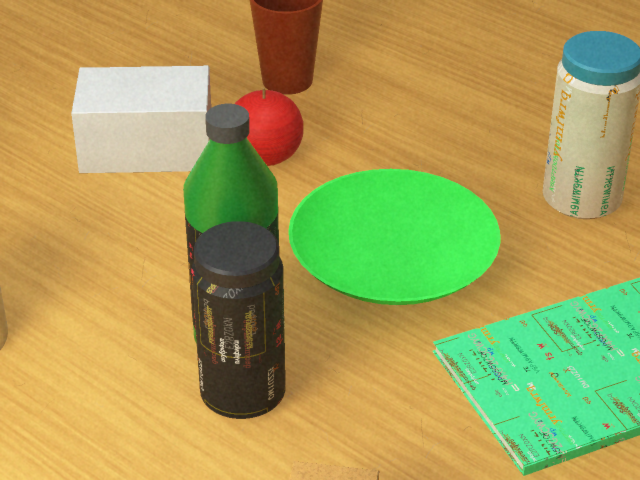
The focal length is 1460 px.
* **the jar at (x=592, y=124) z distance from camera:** 1.17 metres
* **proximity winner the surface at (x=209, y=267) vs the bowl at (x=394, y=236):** the surface at (x=209, y=267)
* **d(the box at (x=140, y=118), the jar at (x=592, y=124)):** 0.38 metres
